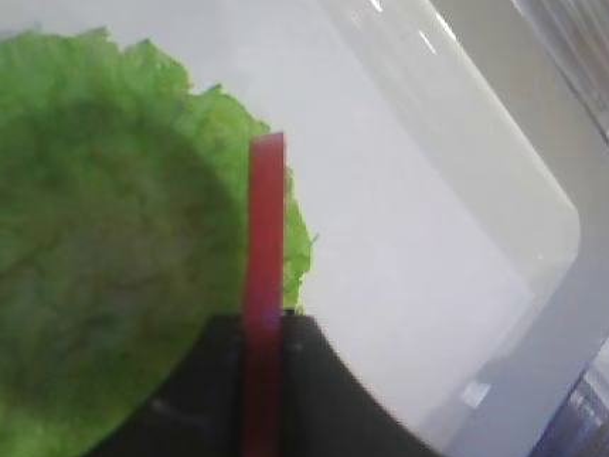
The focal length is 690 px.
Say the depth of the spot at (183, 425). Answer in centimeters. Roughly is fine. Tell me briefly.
The distance between the lens and the spot at (183, 425) is 8 centimeters.
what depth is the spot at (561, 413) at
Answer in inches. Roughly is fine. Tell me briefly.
In this image, the depth of the spot at (561, 413) is roughly 10 inches.
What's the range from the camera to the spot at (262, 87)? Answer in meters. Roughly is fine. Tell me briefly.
The camera is separated from the spot at (262, 87) by 0.21 meters.
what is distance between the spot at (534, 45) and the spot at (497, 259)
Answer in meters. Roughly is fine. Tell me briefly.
The distance from the spot at (534, 45) to the spot at (497, 259) is 0.08 meters.
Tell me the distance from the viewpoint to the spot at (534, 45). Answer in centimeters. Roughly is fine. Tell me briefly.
The spot at (534, 45) has a depth from the camera of 24 centimeters.
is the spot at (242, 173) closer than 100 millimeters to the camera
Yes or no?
No.
